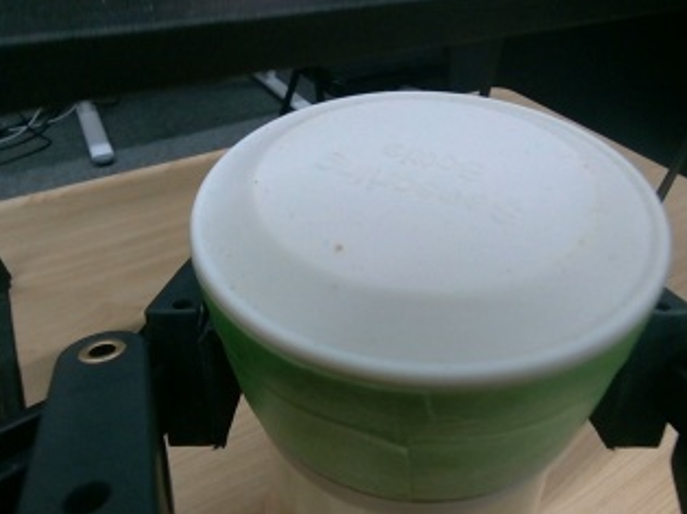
What's the range from the camera to the white lid seen at 430,214?
Answer:
0.068 m.
what depth is the spot at 478,212 at
Answer:
0.068 m.
Compute the depth of the spot at 121,190 in camera coordinates.
Answer:
0.343 m.
How far from the camera would you say the spot at 193,404 is?
Answer:
0.081 m.
What's the length of the vector from the spot at 121,190 to the spot at 193,404?
Answer:
0.303 m.
What's the camera depth reading for the spot at 557,216?
Answer:
0.067 m.
How far back from the lens is the spot at 73,242?
Answer:
0.305 m.
